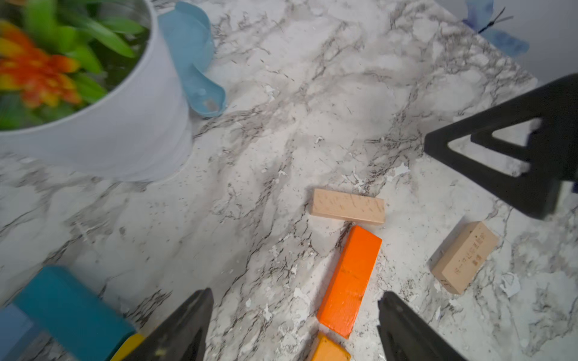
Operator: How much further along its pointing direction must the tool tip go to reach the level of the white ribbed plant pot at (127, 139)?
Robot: 2.8 in.
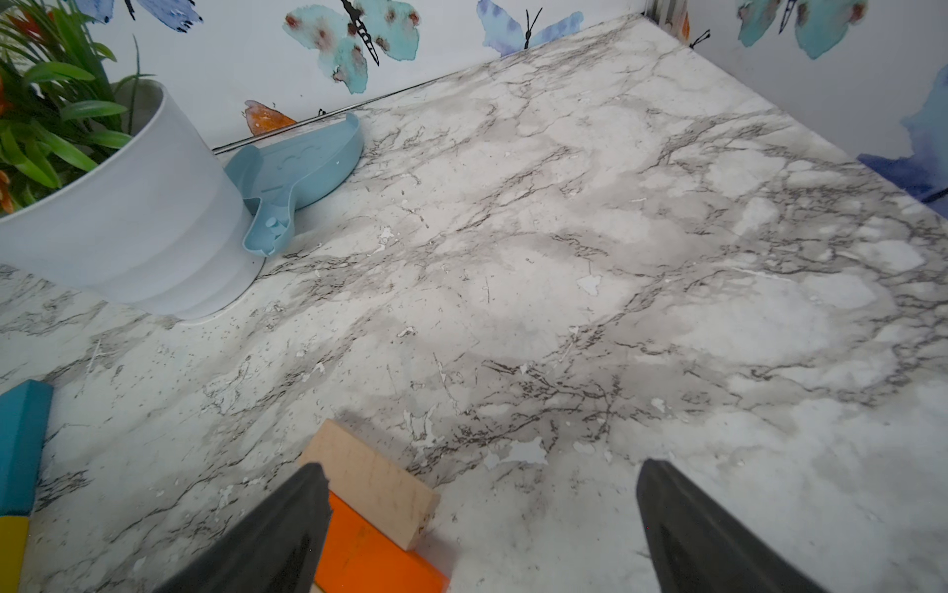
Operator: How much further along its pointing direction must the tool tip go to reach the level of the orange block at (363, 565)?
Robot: 0.8 in.
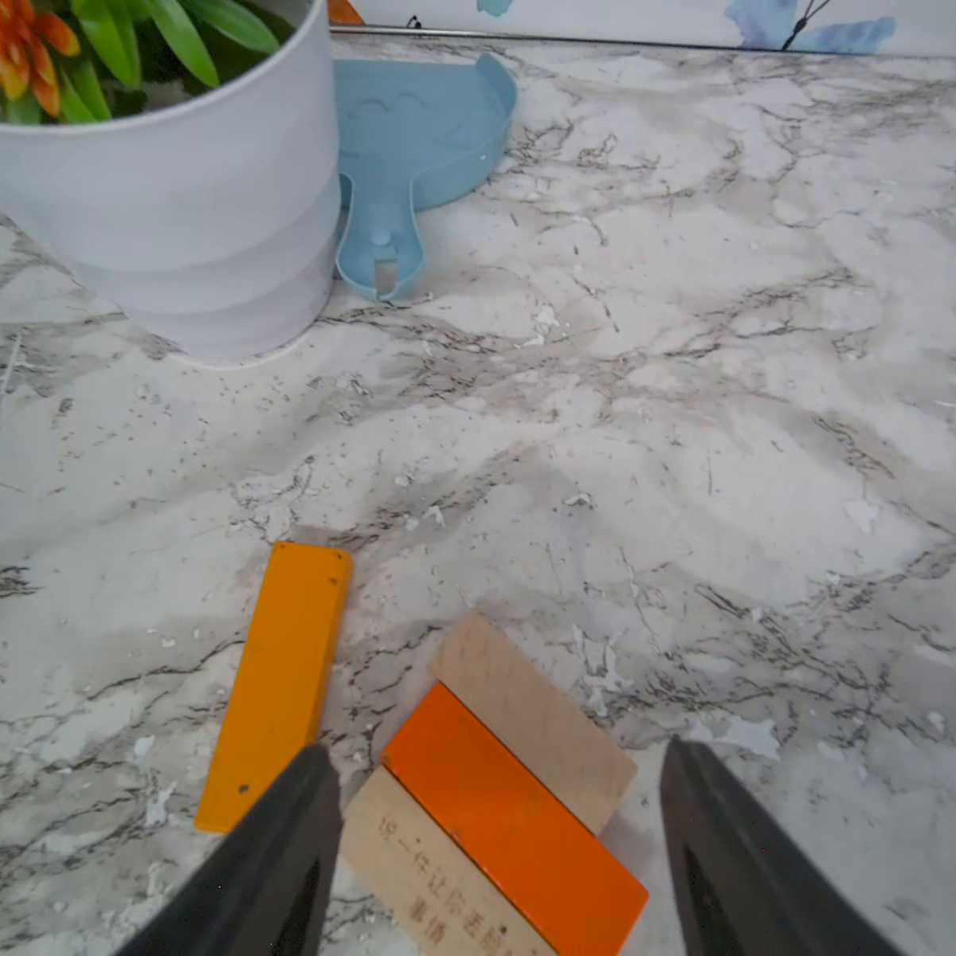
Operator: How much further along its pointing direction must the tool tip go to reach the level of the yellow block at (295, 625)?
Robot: 3.3 in.
